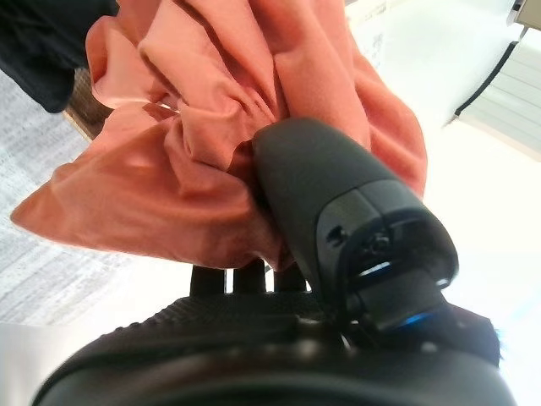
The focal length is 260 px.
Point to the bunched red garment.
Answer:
[203,136]

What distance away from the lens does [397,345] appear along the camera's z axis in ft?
0.157
